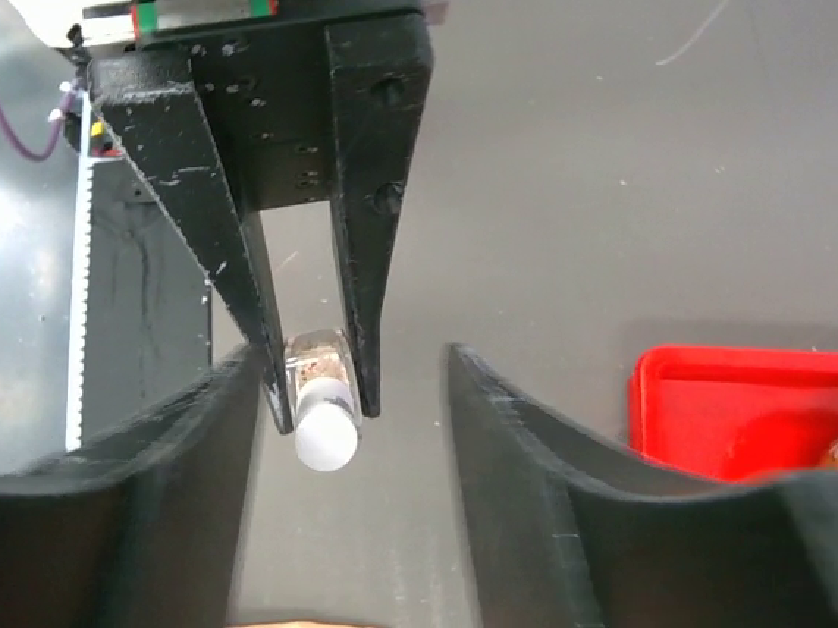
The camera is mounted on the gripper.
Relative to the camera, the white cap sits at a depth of 0.138 m.
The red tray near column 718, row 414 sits 0.436 m from the gripper's fingertips.
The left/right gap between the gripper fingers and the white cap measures 0.006 m to the left.
